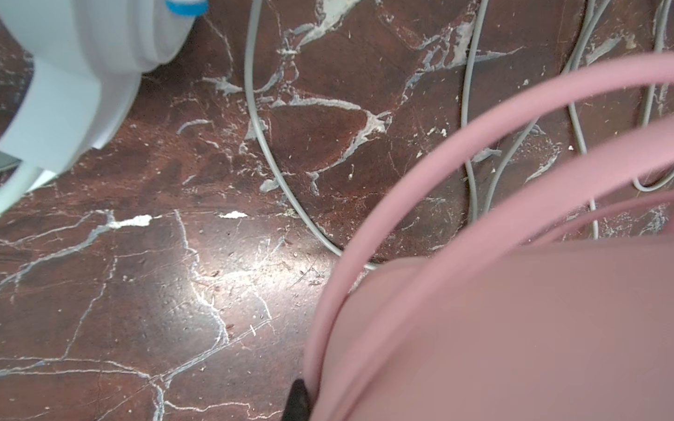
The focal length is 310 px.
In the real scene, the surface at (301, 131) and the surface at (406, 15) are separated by 9 centimetres, point to point.
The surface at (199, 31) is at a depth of 15 centimetres.
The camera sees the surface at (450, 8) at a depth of 19 centimetres.
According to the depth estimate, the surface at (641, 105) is 28 centimetres from the camera.
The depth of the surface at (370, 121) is 20 centimetres.
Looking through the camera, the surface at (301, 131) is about 18 centimetres away.
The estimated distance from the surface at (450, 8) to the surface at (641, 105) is 21 centimetres.
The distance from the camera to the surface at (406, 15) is 19 centimetres.
